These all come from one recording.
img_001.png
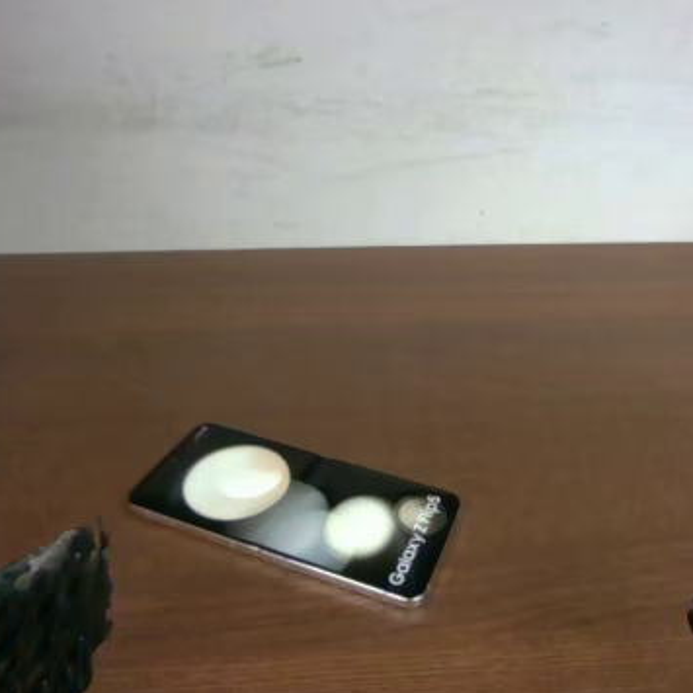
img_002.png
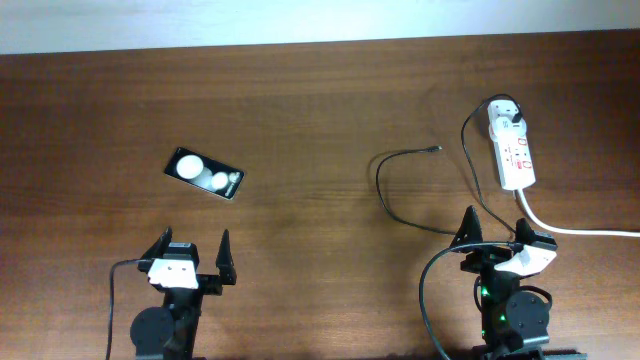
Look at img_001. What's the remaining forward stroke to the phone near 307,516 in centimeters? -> The along-axis distance from the fingertips to the phone near 307,516 works out to 18.0 cm.
